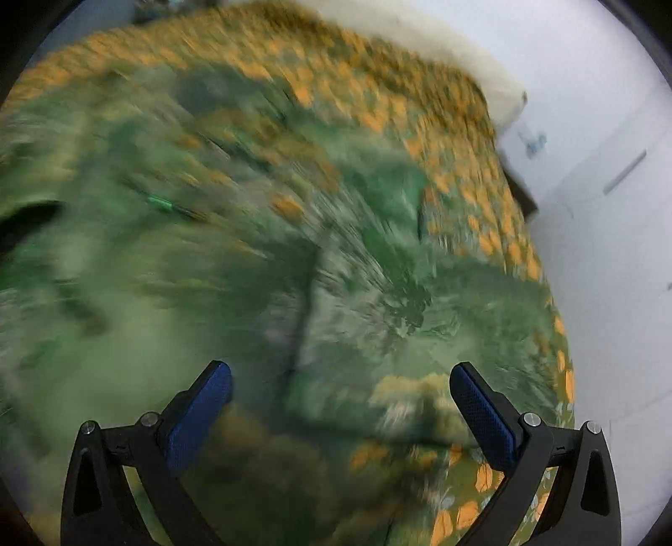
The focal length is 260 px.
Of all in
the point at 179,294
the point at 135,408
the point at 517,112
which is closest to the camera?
the point at 135,408

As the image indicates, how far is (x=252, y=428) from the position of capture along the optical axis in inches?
3.73

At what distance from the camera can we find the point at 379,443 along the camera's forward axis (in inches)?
4.16

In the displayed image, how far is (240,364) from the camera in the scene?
10.5 centimetres

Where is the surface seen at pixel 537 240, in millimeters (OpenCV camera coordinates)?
(1252, -305, 1219)

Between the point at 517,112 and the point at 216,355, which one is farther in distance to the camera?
the point at 517,112

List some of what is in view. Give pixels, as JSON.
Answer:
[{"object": "bedspread", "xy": [420, 105]}, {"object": "white pillow", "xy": [471, 55]}, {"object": "garment", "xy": [235, 269]}]

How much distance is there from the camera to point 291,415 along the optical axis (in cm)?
10.3

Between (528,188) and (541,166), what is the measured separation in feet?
0.614

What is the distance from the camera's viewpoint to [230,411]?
0.311 ft

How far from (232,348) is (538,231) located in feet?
5.875

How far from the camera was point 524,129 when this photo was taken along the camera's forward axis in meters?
0.989

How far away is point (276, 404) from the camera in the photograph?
0.339 ft

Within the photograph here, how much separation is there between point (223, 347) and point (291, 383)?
3.4 centimetres

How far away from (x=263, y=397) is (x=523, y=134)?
1.760m

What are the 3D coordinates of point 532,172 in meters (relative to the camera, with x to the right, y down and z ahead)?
(1.232, -0.732, 1.138)

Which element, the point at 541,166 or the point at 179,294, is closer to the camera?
the point at 179,294

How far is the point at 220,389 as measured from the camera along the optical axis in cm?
8.9
